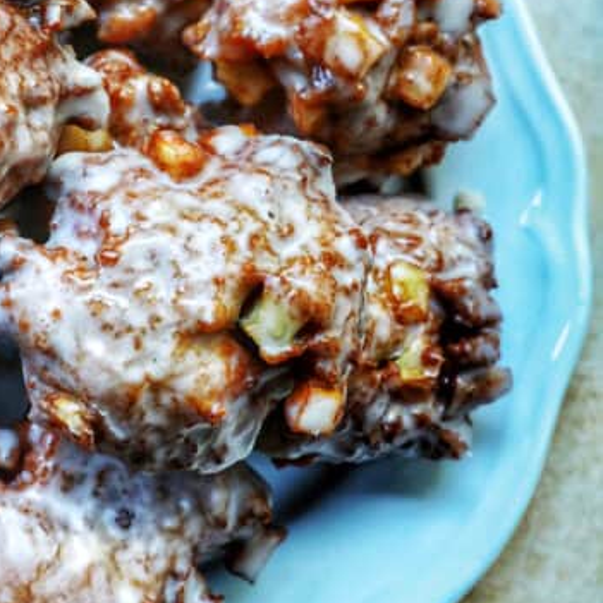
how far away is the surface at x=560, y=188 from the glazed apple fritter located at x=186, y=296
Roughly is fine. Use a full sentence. The real-world distance between the glazed apple fritter located at x=186, y=296 and the surface at x=560, y=188 is approximately 14 centimetres.
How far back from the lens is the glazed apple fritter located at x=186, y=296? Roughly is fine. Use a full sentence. The z-distance from the camera to the glazed apple fritter located at x=186, y=296 is 37 centimetres.
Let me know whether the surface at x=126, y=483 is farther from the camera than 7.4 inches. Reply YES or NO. YES.
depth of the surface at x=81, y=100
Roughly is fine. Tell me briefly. The surface at x=81, y=100 sits 39 centimetres from the camera.
